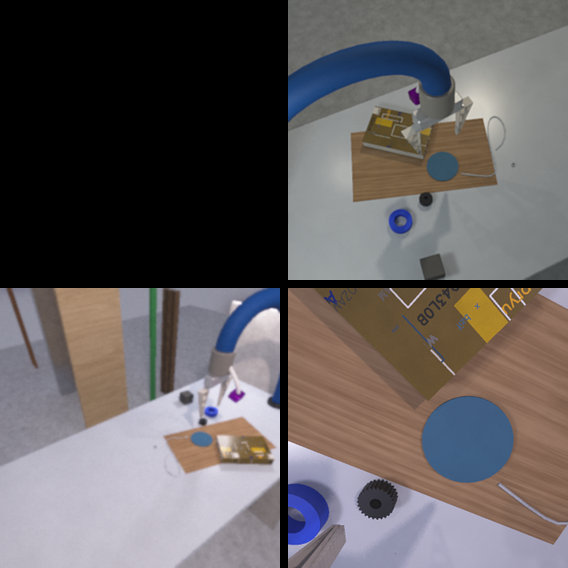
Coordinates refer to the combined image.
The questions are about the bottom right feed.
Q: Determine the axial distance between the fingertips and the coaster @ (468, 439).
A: about 135 millimeters
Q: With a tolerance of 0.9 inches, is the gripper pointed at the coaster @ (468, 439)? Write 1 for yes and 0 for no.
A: 1
